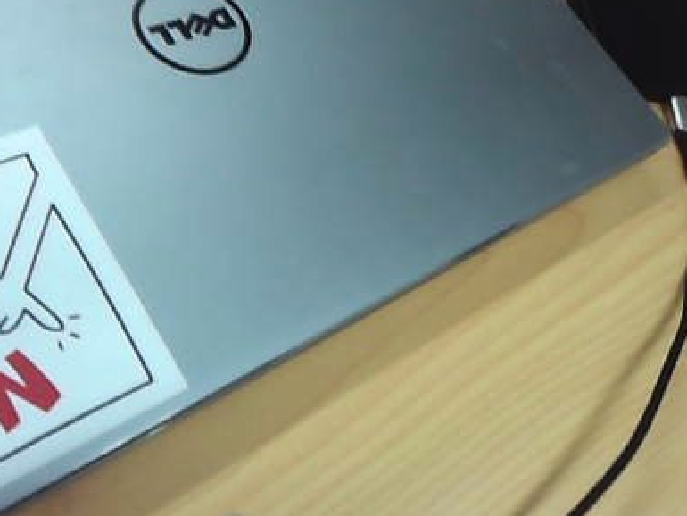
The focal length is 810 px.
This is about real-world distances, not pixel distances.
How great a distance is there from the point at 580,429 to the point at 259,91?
0.518 feet

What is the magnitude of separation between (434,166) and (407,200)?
2.0 cm

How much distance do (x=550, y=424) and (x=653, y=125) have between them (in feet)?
0.444

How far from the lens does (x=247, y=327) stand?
232 mm

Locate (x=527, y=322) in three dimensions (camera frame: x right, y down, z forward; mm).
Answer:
(66, 23, 291)

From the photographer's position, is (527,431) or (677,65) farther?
(677,65)

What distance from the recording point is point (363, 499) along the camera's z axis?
0.242 metres

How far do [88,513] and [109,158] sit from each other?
0.330ft

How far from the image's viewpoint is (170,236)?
0.236 meters

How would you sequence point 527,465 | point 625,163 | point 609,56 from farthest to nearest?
point 609,56 > point 625,163 > point 527,465

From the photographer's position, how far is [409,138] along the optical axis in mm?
285

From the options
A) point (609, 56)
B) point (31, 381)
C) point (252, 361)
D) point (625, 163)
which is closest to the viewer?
point (31, 381)

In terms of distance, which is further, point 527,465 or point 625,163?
point 625,163

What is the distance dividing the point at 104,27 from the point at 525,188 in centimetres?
15.5

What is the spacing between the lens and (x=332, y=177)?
26.6cm

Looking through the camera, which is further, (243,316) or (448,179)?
(448,179)

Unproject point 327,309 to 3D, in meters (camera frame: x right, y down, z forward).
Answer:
(-0.005, 0.016, 0.244)

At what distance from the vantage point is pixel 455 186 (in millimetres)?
283

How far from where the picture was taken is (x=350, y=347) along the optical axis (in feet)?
0.862

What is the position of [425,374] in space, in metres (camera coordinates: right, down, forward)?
(0.027, 0.038, 0.268)

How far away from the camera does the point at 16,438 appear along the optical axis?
19.9 cm

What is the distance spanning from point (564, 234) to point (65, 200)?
186 millimetres

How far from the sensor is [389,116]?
286 mm
